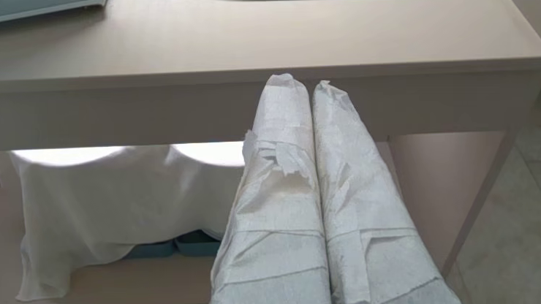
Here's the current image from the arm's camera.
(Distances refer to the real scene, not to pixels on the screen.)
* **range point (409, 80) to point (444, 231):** 35 cm
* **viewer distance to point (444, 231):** 70 cm
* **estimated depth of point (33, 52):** 44 cm
